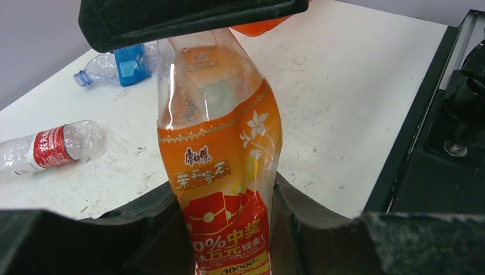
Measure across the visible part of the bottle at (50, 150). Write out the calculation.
Real span ≈ 6.0 cm
Edges: (45, 130), (54, 165)
Span in pixels = √((54 − 45)² + (165 − 130)²) = 36 px
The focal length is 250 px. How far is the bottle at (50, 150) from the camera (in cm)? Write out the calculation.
Distance from the camera = focal length × real span / span in pixels = 250 × 6.0 / 36 = 41.7 cm
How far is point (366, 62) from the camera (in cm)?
49.3
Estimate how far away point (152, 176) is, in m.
0.40
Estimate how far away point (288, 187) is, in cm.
10.4
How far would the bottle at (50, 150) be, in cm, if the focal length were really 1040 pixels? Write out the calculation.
Distance from the camera = focal length × real span / span in pixels = 1040 × 6.0 / 36 = 173.3 cm
